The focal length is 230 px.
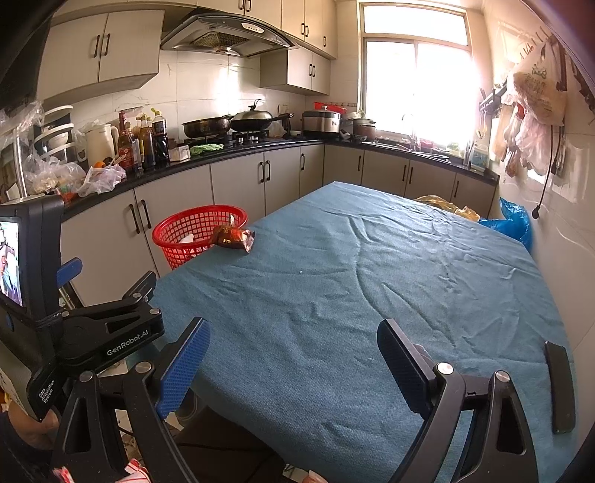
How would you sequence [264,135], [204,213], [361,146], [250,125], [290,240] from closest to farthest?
[290,240], [204,213], [250,125], [264,135], [361,146]

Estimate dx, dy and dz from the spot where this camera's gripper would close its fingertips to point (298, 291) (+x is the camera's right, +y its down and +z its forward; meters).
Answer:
(0.006, 0.008, 0.160)

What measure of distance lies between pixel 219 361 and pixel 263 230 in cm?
27.0

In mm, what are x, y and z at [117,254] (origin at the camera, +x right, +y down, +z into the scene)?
(-706, -6, 721)

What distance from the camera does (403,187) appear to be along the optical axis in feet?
5.073

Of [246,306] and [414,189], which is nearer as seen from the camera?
[246,306]

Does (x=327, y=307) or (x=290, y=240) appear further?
(x=290, y=240)

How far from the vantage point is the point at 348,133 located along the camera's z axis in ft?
6.376

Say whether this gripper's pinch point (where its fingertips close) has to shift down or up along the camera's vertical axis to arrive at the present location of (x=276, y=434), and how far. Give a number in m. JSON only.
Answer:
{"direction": "down", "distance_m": 0.108}

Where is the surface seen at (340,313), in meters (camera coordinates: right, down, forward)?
(0.056, 0.067, 0.258)

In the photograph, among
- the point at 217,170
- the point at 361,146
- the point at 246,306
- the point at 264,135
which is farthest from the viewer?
the point at 361,146

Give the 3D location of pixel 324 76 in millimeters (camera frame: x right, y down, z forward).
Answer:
(326, -1834, 1772)

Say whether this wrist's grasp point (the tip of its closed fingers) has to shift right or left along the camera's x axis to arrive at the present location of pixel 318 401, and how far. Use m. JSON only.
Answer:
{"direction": "right", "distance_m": 0.020}

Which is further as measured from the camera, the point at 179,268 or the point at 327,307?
the point at 179,268

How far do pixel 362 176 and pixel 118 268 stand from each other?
1752 mm

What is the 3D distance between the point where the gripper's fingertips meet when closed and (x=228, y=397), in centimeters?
11.1

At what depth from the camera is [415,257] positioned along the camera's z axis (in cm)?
36.5

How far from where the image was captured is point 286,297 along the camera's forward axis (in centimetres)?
27.9

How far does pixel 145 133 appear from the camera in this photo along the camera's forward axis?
2.323 ft

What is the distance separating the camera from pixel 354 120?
71.97 inches

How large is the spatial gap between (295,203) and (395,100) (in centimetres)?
208.4

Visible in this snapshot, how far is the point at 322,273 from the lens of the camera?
0.321 metres

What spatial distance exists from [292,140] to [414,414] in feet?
5.595

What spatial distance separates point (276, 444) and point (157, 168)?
99.6cm

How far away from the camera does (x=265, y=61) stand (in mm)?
1416

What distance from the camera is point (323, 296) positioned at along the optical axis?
28.2cm

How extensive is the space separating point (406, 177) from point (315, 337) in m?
1.663
